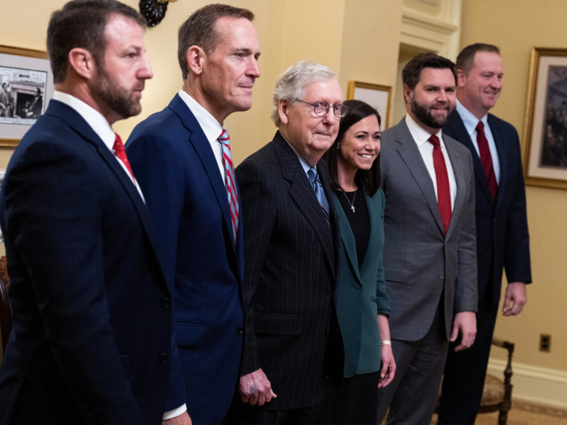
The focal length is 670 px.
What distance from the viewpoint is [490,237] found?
2.88 meters

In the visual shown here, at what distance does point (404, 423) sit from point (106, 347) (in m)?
1.79

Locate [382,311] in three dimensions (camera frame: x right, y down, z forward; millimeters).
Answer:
(343, 341, 2300)

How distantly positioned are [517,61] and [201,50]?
12.0ft

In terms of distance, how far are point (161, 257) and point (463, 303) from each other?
170 centimetres

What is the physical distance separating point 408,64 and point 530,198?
7.82ft

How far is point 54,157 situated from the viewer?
3.49ft

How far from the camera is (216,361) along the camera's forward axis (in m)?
1.54

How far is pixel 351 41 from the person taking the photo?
3.80 meters

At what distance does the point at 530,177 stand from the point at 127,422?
4099 mm

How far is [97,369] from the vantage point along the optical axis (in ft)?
3.59

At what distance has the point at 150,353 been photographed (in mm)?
1257

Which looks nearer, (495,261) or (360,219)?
(360,219)

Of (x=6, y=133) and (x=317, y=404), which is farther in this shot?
(x=6, y=133)

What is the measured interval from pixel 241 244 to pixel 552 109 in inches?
145

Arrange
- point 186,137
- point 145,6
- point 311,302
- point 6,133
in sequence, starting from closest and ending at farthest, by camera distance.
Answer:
1. point 186,137
2. point 311,302
3. point 6,133
4. point 145,6

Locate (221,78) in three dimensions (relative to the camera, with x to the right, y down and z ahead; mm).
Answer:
(-143, -313, 1557)

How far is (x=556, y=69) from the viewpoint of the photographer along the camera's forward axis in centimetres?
456

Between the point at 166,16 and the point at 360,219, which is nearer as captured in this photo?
the point at 360,219

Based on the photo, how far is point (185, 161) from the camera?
145 centimetres

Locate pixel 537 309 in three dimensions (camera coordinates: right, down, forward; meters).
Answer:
(1.78, 0.68, 4.66)

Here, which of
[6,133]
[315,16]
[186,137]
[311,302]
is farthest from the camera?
[315,16]

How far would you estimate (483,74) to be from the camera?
3.05 metres
